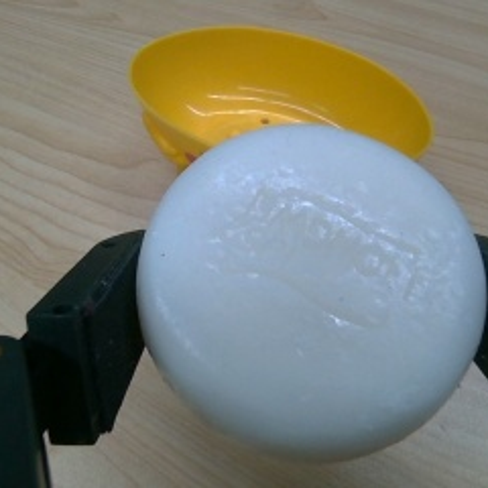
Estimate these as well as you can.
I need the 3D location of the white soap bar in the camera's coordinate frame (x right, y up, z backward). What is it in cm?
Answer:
(0.8, -0.6, -7.4)
